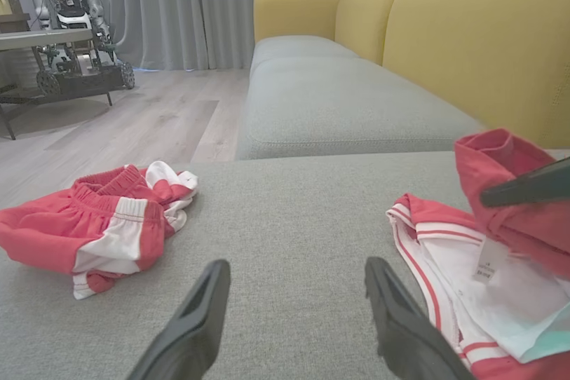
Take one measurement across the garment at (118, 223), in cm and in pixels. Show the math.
Physical size: about 16.8 cm
Opposite edges: (21, 262), (195, 193)
Size in the image = sqrt((195 - 21)^2 + (262 - 193)^2) = 187 px
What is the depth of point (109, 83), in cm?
248.8
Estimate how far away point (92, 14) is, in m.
2.360
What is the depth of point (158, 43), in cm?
332.4
